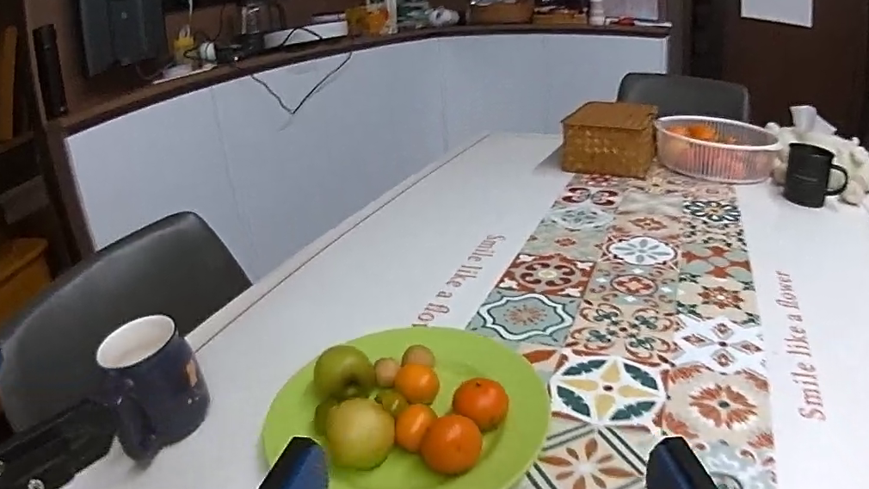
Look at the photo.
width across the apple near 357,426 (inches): 2
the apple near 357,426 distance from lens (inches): 14
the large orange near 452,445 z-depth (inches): 14
